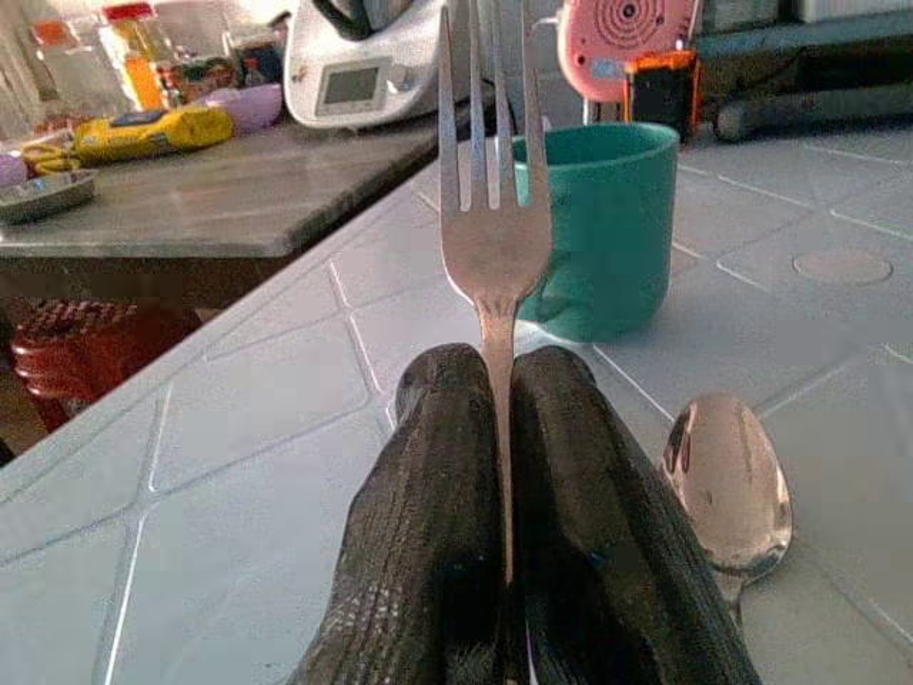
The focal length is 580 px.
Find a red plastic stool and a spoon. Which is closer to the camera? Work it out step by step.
Red plastic stool: at (77, 350), depth ~ 97.1 cm
Spoon: at (721, 467), depth ~ 17.8 cm
Compare the depths: 17.8 < 97.1
Closer to the camera: spoon
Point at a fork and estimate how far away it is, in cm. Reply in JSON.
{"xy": [495, 250], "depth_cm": 11.7}
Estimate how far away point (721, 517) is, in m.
0.17
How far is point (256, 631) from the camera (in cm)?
17.2
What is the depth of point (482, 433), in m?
0.07
